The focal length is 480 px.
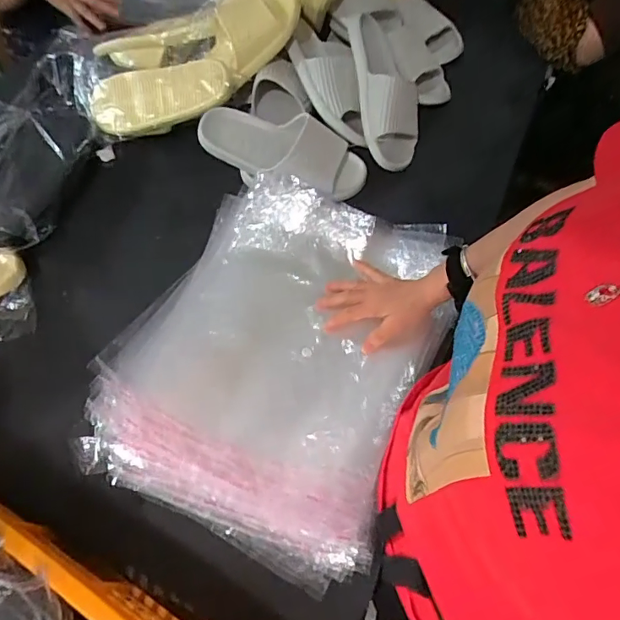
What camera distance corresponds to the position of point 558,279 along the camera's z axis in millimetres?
244

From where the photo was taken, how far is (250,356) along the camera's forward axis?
2.030 ft

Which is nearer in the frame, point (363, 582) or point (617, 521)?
point (617, 521)

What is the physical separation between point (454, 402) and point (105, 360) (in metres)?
0.473

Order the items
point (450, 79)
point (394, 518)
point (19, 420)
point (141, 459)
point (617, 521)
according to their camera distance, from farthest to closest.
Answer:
point (450, 79)
point (19, 420)
point (141, 459)
point (394, 518)
point (617, 521)

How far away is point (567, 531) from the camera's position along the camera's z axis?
0.593ft

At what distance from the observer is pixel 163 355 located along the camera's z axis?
0.595 m

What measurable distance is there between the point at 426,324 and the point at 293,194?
10.21 inches

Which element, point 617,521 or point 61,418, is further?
point 61,418

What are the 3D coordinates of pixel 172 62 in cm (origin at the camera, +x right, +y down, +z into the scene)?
(-22.9, -41.3, 80.8)

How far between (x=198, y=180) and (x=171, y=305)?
9.74 inches

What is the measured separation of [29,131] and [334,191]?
1.635 ft

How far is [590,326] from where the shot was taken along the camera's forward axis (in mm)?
214

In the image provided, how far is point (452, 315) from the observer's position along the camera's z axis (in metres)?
0.651

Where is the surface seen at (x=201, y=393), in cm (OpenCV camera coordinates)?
(-13.0, 10.0, 58.1)

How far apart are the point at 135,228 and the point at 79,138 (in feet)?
0.616

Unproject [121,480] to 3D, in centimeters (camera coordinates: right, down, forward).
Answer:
(-21.9, 19.8, 56.3)

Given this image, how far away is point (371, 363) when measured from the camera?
59.9 cm

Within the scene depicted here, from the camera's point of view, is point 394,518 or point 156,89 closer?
point 394,518

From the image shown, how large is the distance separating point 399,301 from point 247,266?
0.212 meters

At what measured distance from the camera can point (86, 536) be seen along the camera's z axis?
62.9cm

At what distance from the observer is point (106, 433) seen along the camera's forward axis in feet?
1.845

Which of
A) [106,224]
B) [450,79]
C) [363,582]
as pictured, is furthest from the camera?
[450,79]
